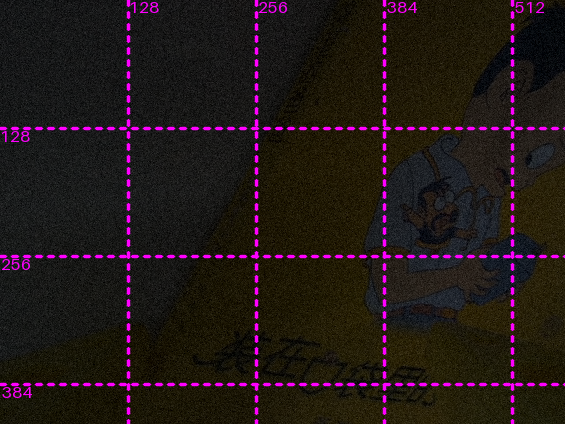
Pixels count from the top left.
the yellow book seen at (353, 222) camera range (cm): 9
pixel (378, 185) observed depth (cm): 9
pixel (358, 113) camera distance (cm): 8
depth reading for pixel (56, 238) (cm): 9
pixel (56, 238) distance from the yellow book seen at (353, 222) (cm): 8
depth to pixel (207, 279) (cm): 9
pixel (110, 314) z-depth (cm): 10
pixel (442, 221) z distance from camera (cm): 10
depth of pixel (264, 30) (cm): 8
